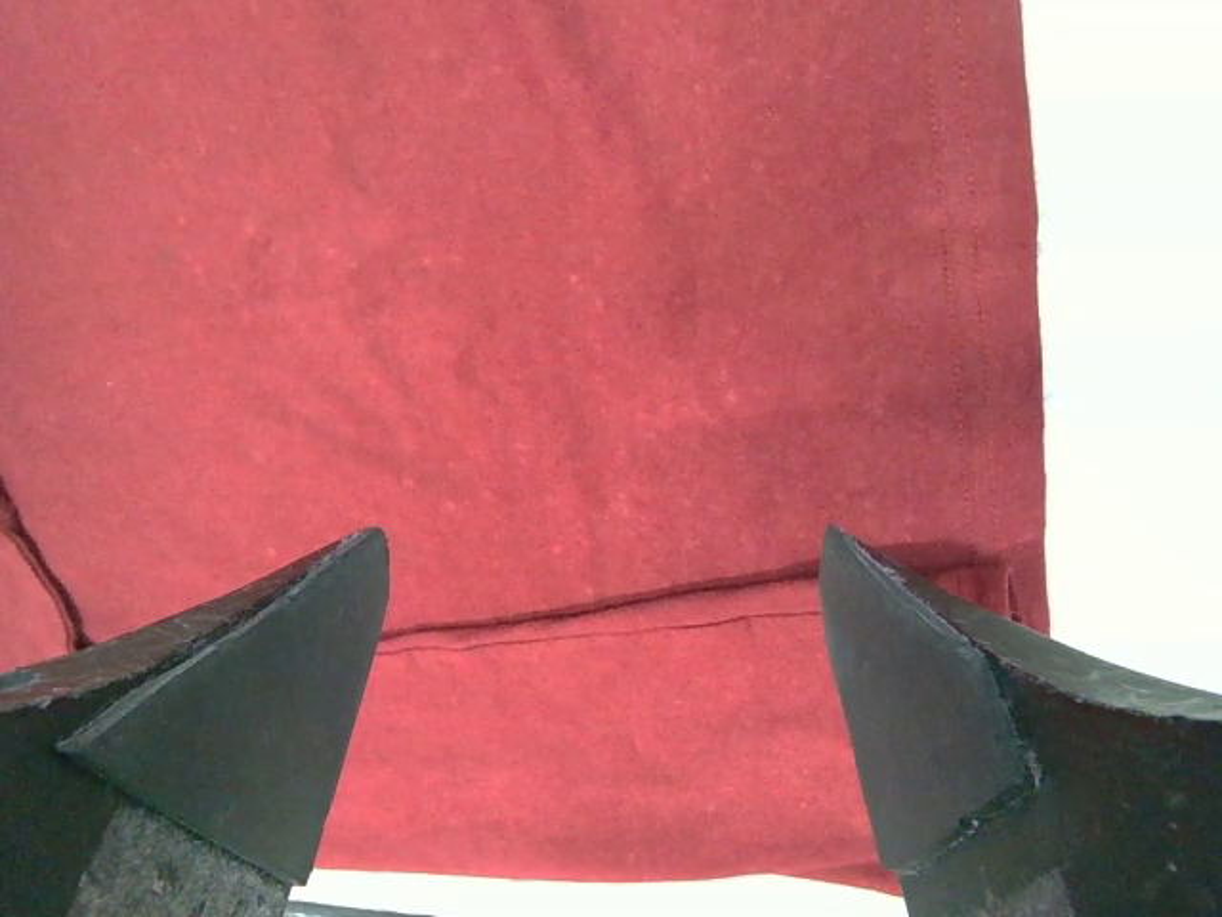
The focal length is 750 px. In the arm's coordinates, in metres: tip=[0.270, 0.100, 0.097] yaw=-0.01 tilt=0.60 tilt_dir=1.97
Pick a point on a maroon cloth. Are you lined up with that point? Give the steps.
Maroon cloth: at (596, 297)
Spot straight below the gripper: (688, 426)
Gap right in the image ~ -0.028 m
Gap up in the image ~ 0.038 m
Image right, in the arm's axes = (cos(yaw), sin(yaw)) = (cos(-0.01), sin(-0.01)) = (1.000, -0.010)
Image up, in the arm's axes = (-sin(yaw), cos(yaw)) = (0.010, 1.000)
Move = gap right * image right + gap up * image up = -0.028 * (1.000, -0.010) + 0.038 * (0.010, 1.000) = (-0.028, 0.038) m
New position = tip + move = (0.270, 0.100) + (-0.028, 0.038) = (0.242, 0.138) m
Length of the move = sqrt((-0.028)**2 + 0.038**2) = 0.047 m
Lined up (within 0.02 m)? 0.047 >= 0.02, so no
